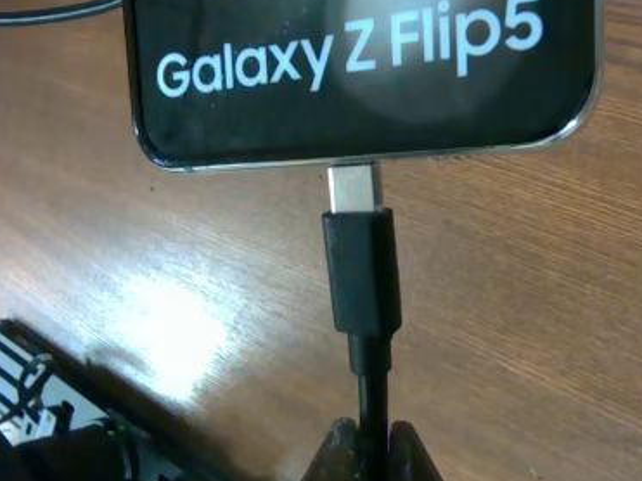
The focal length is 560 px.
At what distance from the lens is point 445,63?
0.068 m

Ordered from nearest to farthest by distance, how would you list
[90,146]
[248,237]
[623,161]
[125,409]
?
[623,161]
[248,237]
[125,409]
[90,146]

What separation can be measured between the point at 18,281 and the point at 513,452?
17.91 inches

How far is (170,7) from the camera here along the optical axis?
3.21 inches

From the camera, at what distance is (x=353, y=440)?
0.084 m

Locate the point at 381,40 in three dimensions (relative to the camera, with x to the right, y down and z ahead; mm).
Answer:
(8, -25, 71)

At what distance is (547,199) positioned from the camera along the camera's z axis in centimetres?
29.9

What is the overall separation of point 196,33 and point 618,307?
0.268 metres

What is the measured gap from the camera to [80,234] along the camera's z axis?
0.499 m

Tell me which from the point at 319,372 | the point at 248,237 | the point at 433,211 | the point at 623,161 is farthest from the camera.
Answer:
the point at 248,237

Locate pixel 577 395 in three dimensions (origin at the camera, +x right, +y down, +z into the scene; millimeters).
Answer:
(136, 82, 284)

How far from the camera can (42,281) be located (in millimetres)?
521

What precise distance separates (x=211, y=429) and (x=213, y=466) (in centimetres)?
2.5

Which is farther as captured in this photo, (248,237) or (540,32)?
(248,237)

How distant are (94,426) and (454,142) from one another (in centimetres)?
41.4

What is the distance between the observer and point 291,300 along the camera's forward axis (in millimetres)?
383

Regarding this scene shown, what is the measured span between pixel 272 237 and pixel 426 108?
0.328 meters

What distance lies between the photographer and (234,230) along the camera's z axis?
1.351 ft

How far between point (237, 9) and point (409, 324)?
0.916 ft

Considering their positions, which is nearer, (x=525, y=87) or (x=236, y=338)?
(x=525, y=87)

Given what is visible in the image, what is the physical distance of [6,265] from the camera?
551 millimetres

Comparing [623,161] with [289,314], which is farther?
[289,314]

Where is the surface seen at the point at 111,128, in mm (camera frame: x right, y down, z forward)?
(-173, -93, 488)
